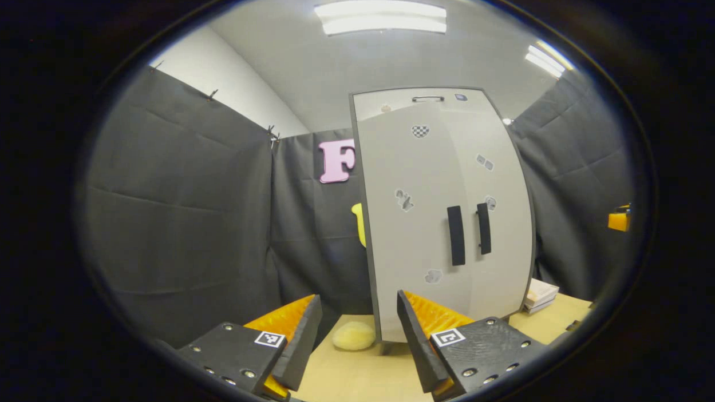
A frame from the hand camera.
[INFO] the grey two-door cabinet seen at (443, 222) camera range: 43 cm
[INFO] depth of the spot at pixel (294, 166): 116 cm
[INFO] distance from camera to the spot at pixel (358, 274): 93 cm
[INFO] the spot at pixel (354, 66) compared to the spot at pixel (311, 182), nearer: the spot at pixel (311, 182)
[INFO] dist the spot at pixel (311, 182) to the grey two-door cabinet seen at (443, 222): 87 cm
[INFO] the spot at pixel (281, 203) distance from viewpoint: 106 cm
